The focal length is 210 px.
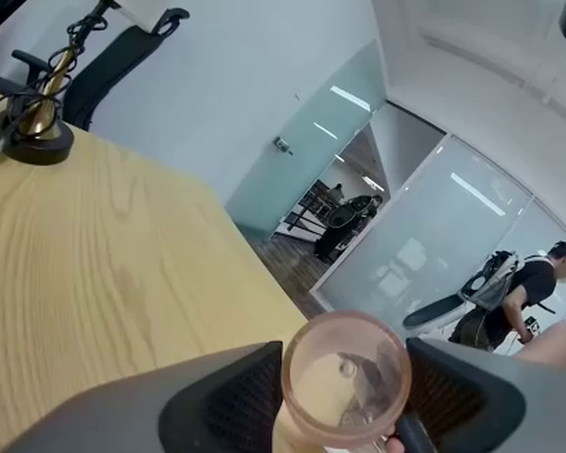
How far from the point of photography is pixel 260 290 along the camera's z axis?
0.351m

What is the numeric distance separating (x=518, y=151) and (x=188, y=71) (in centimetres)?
294.7

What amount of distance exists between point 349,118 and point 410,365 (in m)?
2.534

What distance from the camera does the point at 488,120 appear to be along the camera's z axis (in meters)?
1.447

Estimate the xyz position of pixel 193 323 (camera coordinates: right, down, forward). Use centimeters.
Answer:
(-10.1, 10.3, 21.5)

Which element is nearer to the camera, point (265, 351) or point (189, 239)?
point (265, 351)

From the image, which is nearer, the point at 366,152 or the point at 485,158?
the point at 485,158

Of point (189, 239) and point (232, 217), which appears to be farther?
point (232, 217)

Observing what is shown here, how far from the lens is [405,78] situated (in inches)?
81.18

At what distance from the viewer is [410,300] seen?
1612 mm

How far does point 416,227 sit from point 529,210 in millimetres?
1193

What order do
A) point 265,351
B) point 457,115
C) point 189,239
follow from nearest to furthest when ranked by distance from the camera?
1. point 265,351
2. point 189,239
3. point 457,115

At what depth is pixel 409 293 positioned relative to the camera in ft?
5.362

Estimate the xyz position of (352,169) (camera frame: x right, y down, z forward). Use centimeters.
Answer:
(120.2, -104.4, 350.5)

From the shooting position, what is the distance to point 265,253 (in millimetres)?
2435

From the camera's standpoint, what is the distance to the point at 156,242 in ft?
0.927

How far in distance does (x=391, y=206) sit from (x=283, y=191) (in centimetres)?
117.3

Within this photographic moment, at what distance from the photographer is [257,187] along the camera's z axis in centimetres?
209.1

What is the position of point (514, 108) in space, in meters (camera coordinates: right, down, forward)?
(2.454, -1.449, 1.258)

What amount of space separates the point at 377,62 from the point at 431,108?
0.810m

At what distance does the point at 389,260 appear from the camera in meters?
1.810

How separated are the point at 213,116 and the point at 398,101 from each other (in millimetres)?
2094

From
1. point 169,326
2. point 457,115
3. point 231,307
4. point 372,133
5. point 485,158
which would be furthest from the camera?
point 372,133
